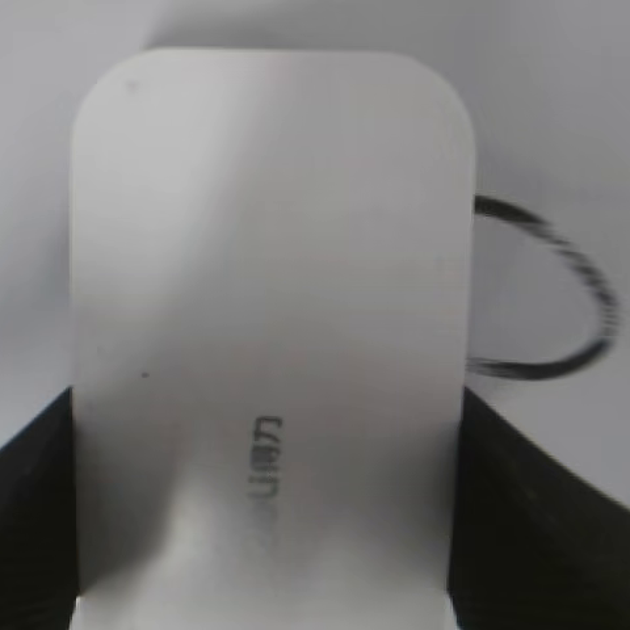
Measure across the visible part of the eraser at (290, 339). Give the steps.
Physical size ≈ 5.8 cm
Edges: (75, 339), (466, 339)
Size in pixels = 466 - 75 = 391 px
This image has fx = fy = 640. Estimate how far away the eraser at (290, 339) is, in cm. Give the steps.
Depth = focal length · physical size / size in pixels = 640 · 5.8 / 391 = 9.5 cm
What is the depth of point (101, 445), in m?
0.098
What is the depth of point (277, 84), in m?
0.090
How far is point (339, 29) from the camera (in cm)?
12.3
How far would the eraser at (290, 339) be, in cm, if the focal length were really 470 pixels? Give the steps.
Depth = focal length · physical size / size in pixels = 470 · 5.8 / 391 = 7.0 cm
